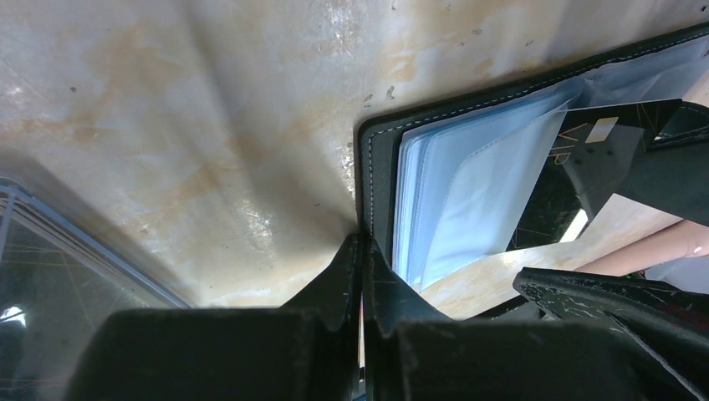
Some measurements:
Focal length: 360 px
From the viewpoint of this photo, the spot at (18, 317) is 9.2 cm away.
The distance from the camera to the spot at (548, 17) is 10.3 cm.
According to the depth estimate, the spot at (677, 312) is 9.6 cm from the camera.
